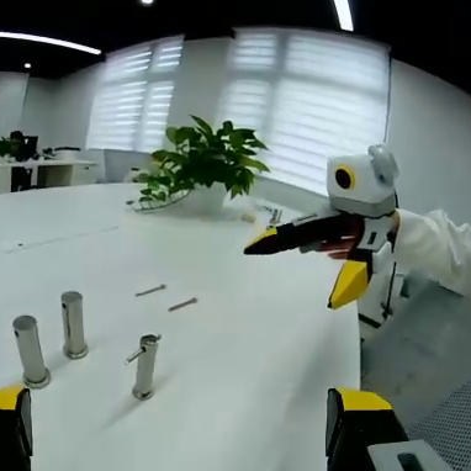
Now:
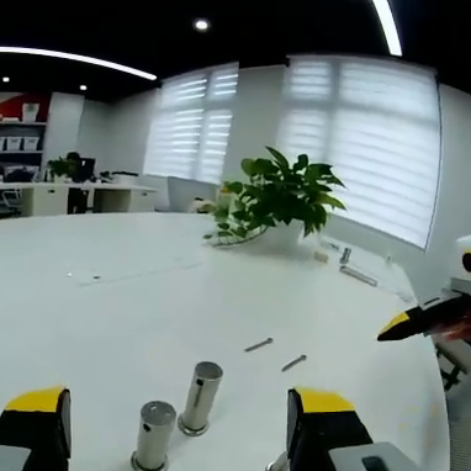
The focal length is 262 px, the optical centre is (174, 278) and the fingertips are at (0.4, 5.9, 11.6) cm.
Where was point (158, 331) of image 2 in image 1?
[67, 283]
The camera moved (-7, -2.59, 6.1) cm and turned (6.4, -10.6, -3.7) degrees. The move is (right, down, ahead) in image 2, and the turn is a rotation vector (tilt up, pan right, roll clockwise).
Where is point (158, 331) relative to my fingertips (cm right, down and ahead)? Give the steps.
Match in image 1: (67, 283)
Lens distortion: too large to triangulate
Depth by eye ≈ 31.9 cm
Right of the camera = (x - centre x) · depth / focal length = (158 - 174) · 31.9 / 262 = -1.9 cm
Down from the camera = (y - centre y) · depth / focal length = (331 - 278) · 31.9 / 262 = 6.5 cm
Offset = (right, down, depth) - fingertips = (-1.9, 6.5, 31.9) - (0.4, 5.9, 11.6) = (-2.3, 0.6, 20.3) cm
Is that point where the fingertips would close? no
